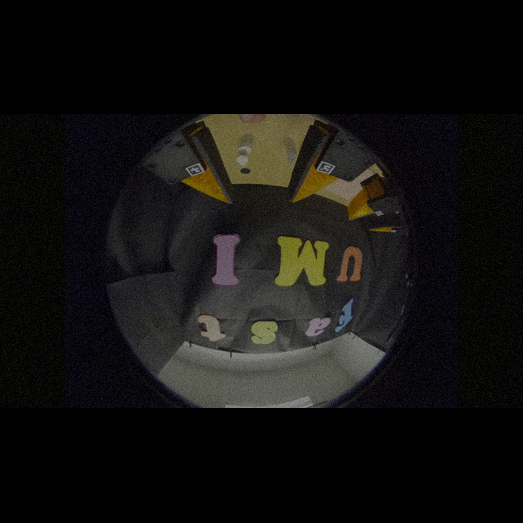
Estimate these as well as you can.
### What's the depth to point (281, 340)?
32.8 inches.

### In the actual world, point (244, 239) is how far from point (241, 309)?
20.3 inches.

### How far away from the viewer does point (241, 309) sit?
31.4 inches.

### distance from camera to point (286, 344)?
32.9 inches.

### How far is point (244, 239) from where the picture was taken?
31.1 inches.

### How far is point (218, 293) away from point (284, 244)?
21.4 inches.

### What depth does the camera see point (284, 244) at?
32.5 inches.

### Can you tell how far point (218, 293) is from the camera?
30.3 inches.

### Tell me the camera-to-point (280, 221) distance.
32.3 inches.

